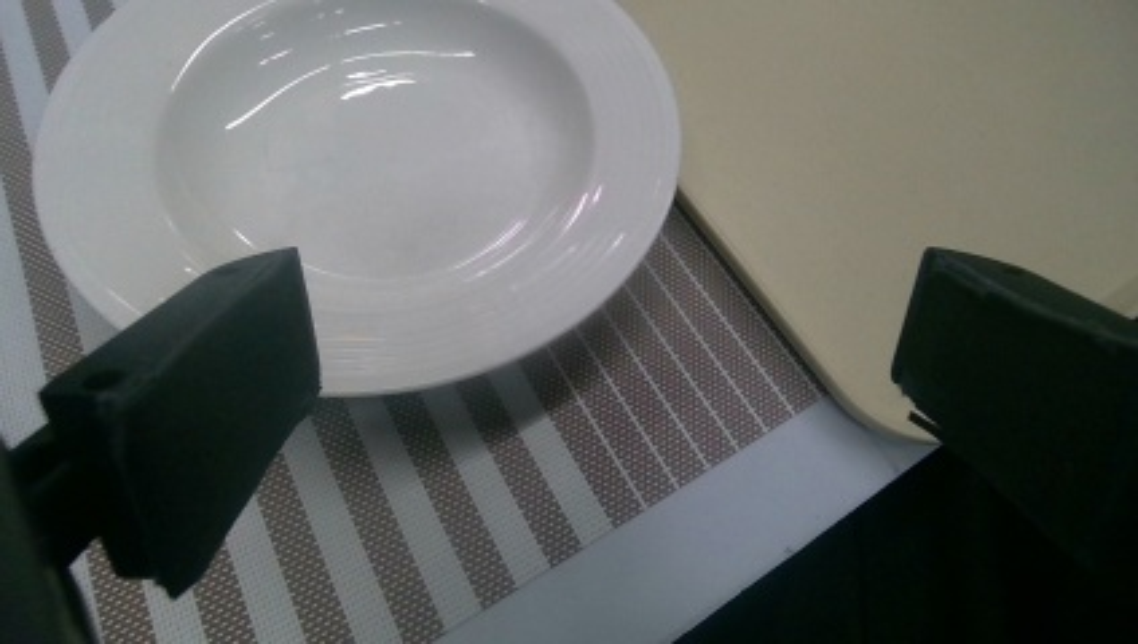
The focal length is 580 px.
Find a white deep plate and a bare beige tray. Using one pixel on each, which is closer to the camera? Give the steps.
White deep plate: pixel (433, 140), depth ≈ 23.4 cm
Bare beige tray: pixel (905, 127), depth ≈ 26.4 cm
Depths: 23.4 < 26.4
Closer to the camera: white deep plate
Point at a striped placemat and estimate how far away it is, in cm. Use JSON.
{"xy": [444, 489], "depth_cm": 18.1}
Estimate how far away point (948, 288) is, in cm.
7.7
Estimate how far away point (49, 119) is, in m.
0.19
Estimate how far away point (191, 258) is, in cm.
18.5
